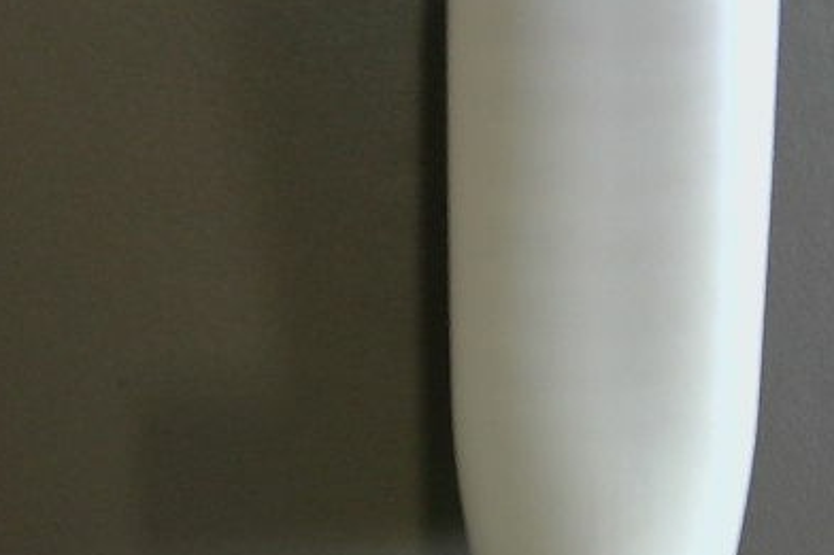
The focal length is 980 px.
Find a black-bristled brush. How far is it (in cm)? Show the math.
Position in the image: (609, 247)
Opposite edges: (453, 327), (763, 333)
Apparent size = √((763 − 453)² + (333 − 327)²) = 310 px
Actual size ≈ 4.0 cm
Distance from the camera = focal length × actual size ÷ apparent size = 980 × 4.0 ÷ 310 = 12.6 cm
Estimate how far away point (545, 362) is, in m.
0.118
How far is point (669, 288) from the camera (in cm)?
11.7
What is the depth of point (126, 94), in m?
0.174
